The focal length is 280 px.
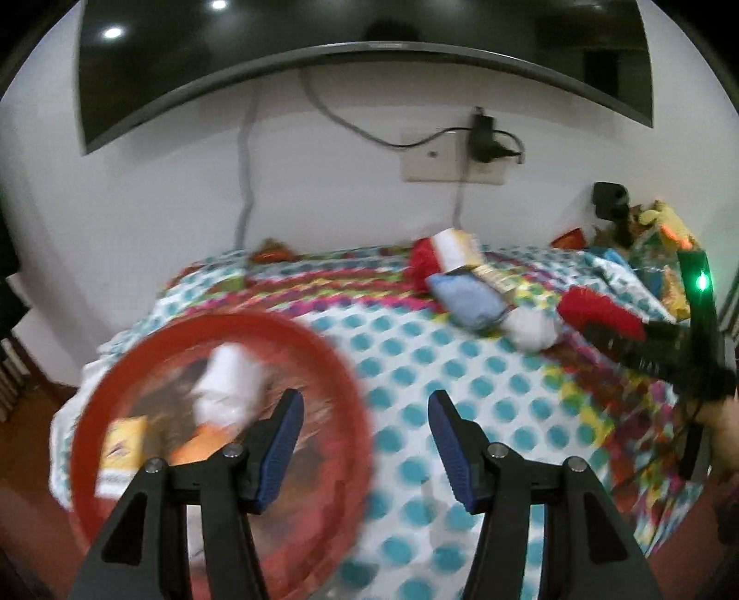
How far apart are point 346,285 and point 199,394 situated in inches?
9.45

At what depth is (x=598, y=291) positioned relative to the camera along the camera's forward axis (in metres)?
0.334

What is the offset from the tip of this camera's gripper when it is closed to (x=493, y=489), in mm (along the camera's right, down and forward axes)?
(35, 11, -70)

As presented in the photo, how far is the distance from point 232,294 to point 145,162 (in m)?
0.318

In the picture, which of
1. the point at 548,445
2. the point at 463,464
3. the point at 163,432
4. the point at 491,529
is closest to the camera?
the point at 491,529

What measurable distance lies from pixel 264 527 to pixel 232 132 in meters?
0.490

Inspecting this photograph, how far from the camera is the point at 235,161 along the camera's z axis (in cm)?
36.3

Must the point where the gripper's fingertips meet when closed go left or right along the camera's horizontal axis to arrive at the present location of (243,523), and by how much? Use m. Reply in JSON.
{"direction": "left", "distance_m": 0.028}

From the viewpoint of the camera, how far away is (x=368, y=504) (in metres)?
0.175

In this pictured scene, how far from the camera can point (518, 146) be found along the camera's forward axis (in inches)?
13.54

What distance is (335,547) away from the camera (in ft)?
0.402

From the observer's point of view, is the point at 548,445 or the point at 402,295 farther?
the point at 402,295

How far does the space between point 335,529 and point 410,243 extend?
0.423m

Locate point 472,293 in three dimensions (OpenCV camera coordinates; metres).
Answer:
(0.119, -0.027, 0.297)

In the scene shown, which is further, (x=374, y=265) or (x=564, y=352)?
(x=374, y=265)

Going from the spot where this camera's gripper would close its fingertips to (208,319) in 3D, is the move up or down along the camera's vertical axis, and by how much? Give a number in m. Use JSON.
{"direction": "up", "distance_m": 0.034}

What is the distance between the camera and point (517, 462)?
66 millimetres

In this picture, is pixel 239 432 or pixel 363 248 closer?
pixel 239 432

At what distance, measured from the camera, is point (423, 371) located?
0.883 ft

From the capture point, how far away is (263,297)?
37.7 cm

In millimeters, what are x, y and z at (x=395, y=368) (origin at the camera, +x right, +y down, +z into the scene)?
(30, 49, 275)

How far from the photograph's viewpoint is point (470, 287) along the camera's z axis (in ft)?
0.988

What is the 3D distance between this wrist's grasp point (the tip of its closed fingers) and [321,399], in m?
0.130

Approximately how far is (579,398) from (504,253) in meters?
0.294

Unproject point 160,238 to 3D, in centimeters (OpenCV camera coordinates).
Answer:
(-39.9, -15.7, 43.4)

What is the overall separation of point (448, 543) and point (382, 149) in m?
0.463

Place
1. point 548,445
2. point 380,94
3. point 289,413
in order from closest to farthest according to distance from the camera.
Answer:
point 289,413
point 548,445
point 380,94
